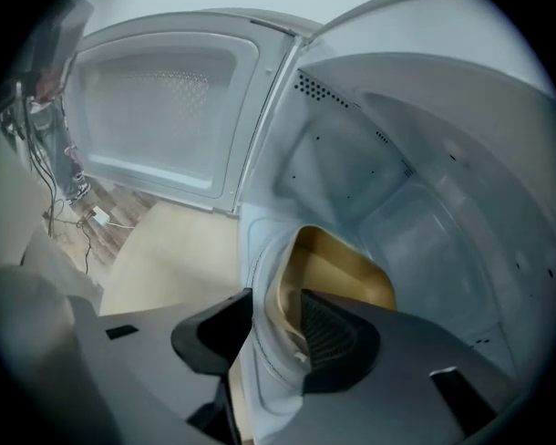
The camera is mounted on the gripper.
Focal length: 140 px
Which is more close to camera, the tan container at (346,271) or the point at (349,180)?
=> tan container at (346,271)
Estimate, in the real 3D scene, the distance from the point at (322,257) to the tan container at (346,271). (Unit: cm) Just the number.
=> 4
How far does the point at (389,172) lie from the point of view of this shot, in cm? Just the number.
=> 19
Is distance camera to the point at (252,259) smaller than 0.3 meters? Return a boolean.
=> True
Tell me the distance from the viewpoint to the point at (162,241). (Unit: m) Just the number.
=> 0.16
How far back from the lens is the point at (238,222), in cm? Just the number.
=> 23
